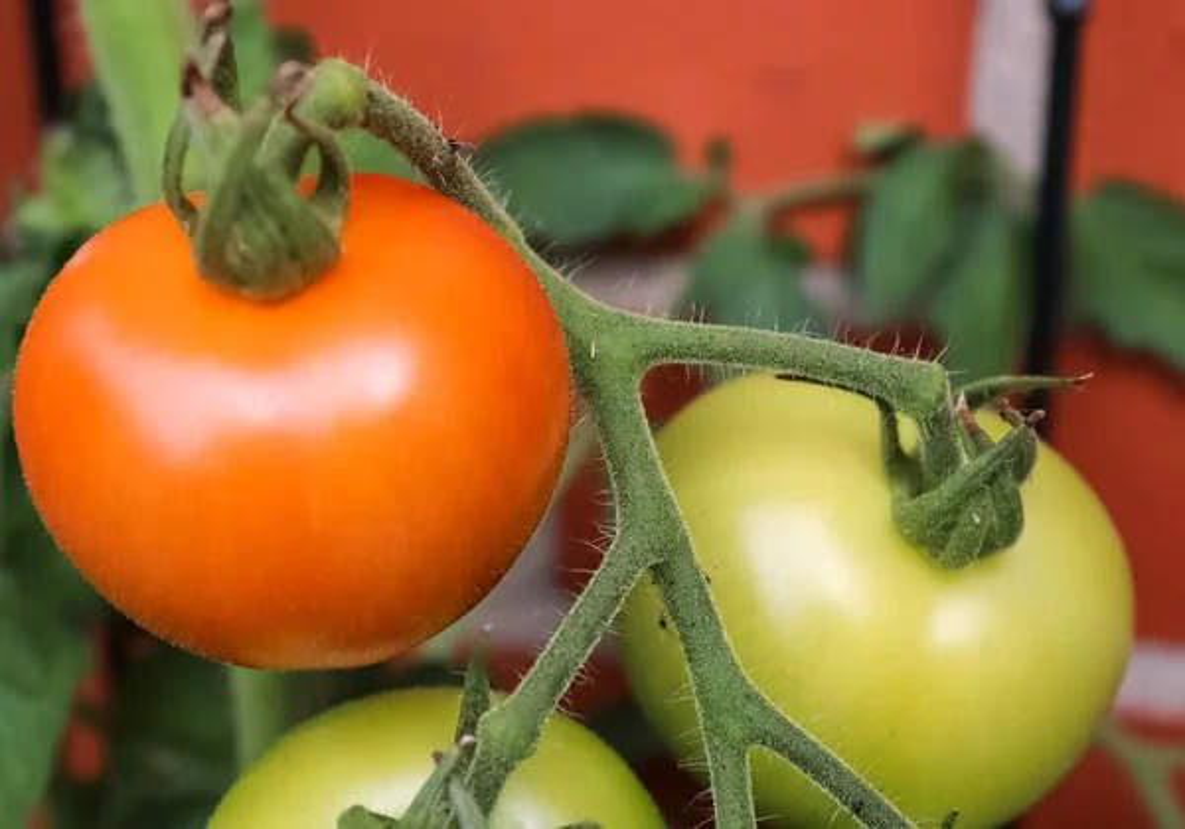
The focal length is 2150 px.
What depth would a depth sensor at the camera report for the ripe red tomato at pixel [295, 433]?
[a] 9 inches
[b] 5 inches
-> a
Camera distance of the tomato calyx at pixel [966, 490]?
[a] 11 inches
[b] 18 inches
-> a
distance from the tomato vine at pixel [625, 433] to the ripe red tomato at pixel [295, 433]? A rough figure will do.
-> 2 inches
